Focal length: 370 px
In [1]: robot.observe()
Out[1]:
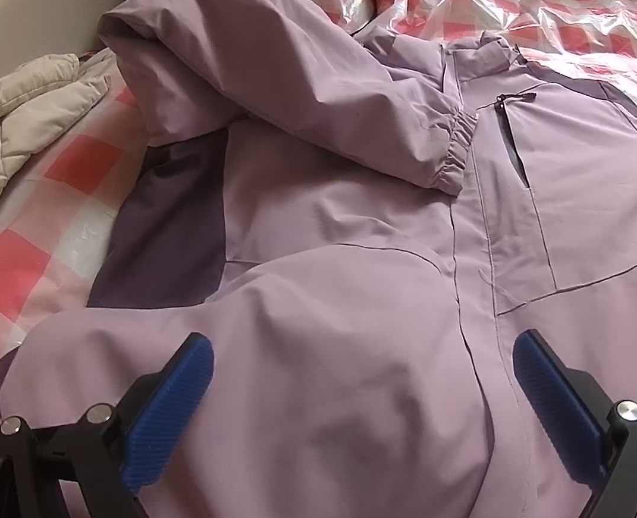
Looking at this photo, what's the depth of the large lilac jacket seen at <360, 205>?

29.8 cm.

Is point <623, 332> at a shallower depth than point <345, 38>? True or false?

True.

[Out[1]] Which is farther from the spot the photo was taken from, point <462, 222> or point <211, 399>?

Point <462, 222>.

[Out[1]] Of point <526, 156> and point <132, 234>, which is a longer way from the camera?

Point <526, 156>.

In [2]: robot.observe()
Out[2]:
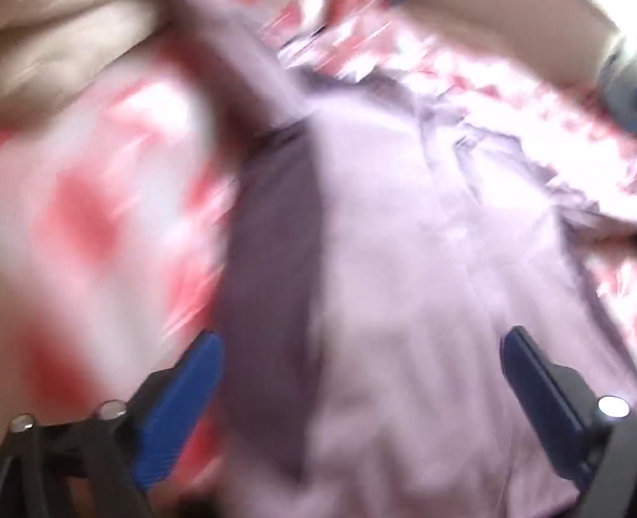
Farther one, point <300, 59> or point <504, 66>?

Point <504, 66>.

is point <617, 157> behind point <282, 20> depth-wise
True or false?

True.

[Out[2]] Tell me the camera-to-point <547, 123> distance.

91.7 cm.

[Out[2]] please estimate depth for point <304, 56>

65.1 cm.

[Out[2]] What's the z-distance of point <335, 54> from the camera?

69.1 cm.

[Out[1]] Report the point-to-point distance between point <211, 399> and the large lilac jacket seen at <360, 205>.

20.5 cm.

